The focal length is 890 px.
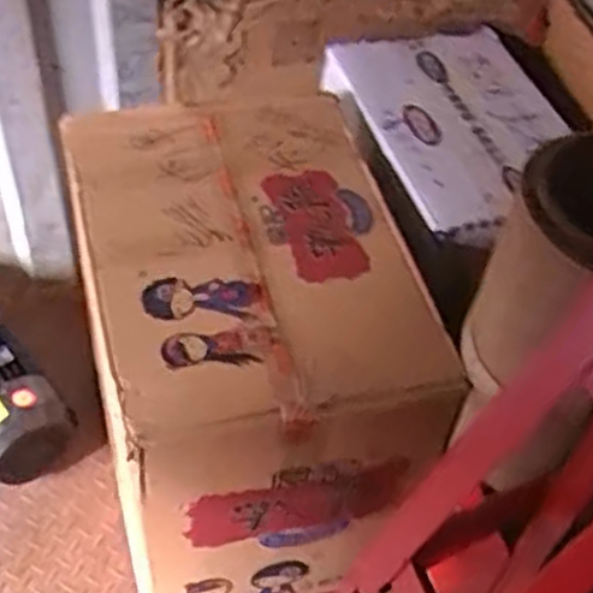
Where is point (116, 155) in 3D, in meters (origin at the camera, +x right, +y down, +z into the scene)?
(-0.249, -0.193, 1.256)

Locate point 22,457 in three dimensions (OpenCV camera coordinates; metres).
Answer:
(-0.439, 0.259, 1.429)

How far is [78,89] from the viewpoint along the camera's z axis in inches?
56.30

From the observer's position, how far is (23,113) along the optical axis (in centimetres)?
142.8

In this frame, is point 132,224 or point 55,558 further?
point 55,558

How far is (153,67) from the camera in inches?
55.88

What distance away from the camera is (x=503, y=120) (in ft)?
4.363

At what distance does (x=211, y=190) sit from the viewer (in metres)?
1.181

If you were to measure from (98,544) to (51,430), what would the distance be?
0.673ft

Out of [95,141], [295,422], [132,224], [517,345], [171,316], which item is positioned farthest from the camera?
[95,141]

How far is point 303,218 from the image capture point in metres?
1.171

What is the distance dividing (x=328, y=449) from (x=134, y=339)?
0.249 m

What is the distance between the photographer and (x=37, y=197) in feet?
4.999

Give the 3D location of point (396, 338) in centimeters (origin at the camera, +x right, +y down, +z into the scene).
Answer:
(11.5, 4.9, 102.0)

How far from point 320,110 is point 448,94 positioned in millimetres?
203

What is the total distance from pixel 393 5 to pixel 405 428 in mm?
784

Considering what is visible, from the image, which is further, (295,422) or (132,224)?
(132,224)

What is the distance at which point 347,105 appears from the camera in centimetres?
134.8

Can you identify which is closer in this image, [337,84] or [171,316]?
[171,316]

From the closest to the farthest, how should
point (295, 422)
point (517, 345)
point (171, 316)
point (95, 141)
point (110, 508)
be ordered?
point (517, 345), point (295, 422), point (171, 316), point (95, 141), point (110, 508)

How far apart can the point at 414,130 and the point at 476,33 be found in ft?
0.885

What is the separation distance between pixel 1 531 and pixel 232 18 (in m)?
0.874

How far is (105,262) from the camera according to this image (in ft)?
3.538
